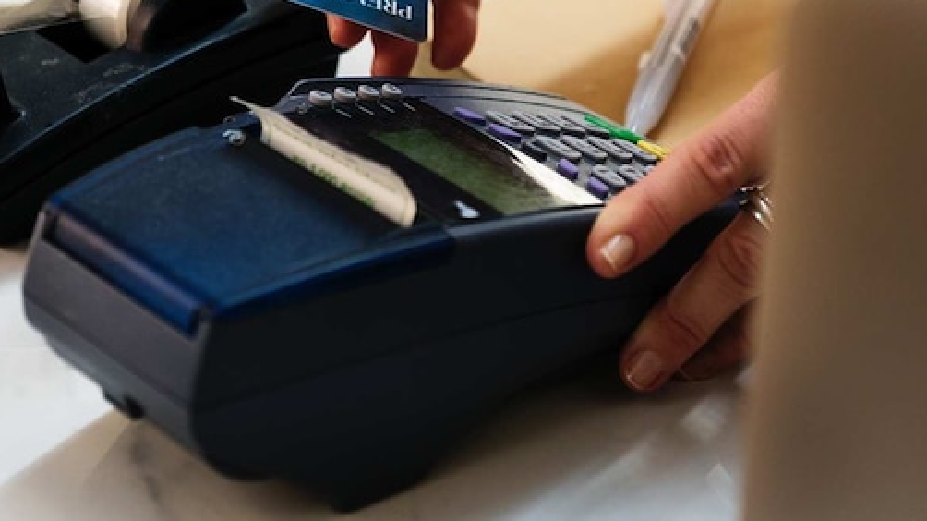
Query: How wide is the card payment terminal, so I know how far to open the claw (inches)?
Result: 4.0 inches
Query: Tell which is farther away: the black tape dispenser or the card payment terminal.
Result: the black tape dispenser
